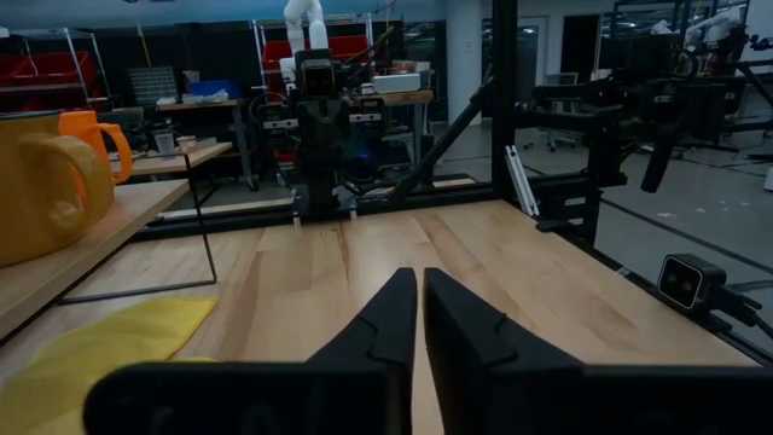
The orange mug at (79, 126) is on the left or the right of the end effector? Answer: The orange mug at (79, 126)? left.
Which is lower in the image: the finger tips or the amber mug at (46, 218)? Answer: The finger tips are lower in the image.
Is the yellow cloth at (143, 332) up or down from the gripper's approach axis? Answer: Move the gripper down.
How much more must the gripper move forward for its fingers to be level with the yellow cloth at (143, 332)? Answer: 26.0 centimetres forward.
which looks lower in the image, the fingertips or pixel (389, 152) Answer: The fingertips are lower in the image.
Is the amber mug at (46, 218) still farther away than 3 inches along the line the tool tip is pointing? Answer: yes
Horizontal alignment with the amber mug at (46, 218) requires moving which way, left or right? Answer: It's left for the amber mug at (46, 218).
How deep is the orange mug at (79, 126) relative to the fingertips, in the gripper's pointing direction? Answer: 28.8 centimetres.
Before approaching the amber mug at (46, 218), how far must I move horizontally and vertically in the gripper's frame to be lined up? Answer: Go 25.5 centimetres left and 3.6 centimetres down.
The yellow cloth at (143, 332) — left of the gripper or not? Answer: yes
